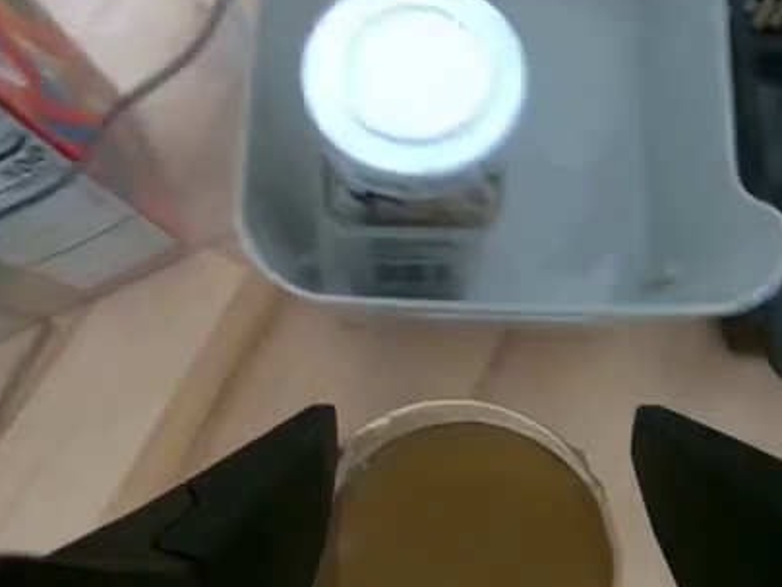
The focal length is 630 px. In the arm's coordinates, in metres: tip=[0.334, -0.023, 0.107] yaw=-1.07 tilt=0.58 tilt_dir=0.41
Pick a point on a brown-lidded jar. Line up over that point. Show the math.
Brown-lidded jar: pixel (469, 547)
Spot straight below the gripper: (486, 440)
Error right in the picture ≈ -0.003 m
Error up in the picture ≈ -0.019 m
Picture right, in the arm's axes = (cos(yaw), sin(yaw)) = (cos(-1.07), sin(-1.07)) = (0.480, -0.877)
Picture up, in the arm's axes = (-sin(yaw), cos(yaw)) = (0.877, 0.480)
Move = error right × picture right + error up × picture up = -0.003 × (0.480, -0.877) + (-0.019) × (0.877, 0.480) = (-0.018, -0.006) m
New position = tip + move = (0.334, -0.023) + (-0.018, -0.006) = (0.316, -0.029) m
Length of the move = √((-0.018)² + (-0.006)²) = 0.019 m
Already lined up (within 0.02 m)? 0.019 < 0.02, so yes
